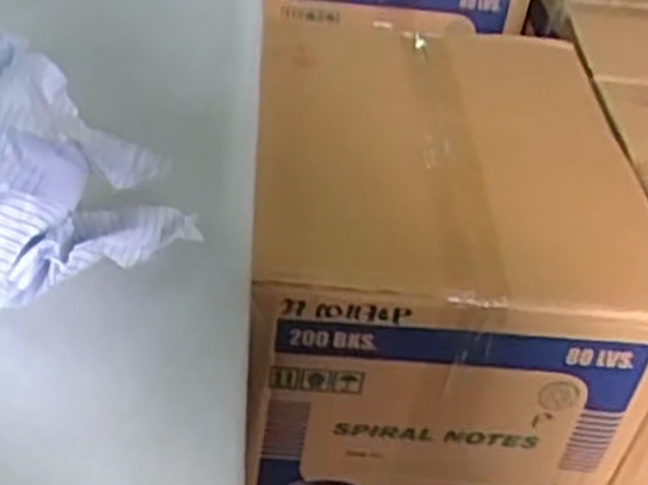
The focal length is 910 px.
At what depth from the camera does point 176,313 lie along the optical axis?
55.3cm

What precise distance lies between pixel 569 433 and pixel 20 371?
44.4 centimetres

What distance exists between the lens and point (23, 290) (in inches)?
20.58

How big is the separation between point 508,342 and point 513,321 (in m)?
0.02

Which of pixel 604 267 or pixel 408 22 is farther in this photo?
pixel 408 22

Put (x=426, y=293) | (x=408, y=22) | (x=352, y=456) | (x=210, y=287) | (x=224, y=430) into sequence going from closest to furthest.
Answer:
(x=224, y=430), (x=210, y=287), (x=426, y=293), (x=352, y=456), (x=408, y=22)

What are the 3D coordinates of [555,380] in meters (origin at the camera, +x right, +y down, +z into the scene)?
(0.175, 0.105, 0.703)

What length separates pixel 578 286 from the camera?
0.68 meters

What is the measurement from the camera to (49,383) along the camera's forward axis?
504 millimetres

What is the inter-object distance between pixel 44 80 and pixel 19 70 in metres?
0.02

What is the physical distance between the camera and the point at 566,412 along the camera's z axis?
726 mm

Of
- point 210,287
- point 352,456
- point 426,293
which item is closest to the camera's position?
point 210,287

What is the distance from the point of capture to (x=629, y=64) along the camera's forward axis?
3.088 ft

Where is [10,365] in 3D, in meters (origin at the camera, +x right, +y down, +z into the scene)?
(-0.176, 0.069, 0.508)

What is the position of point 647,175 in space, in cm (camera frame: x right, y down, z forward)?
(27.5, -5.7, 78.8)

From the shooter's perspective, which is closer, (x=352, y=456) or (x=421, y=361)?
(x=421, y=361)

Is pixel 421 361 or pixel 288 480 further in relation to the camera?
pixel 288 480

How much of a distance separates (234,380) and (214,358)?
19 millimetres

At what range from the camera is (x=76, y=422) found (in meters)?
0.49

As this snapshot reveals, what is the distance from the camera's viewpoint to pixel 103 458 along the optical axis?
1.564 feet

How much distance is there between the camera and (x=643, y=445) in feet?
2.50

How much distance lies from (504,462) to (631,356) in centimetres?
15.0

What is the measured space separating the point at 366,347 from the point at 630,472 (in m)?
0.27
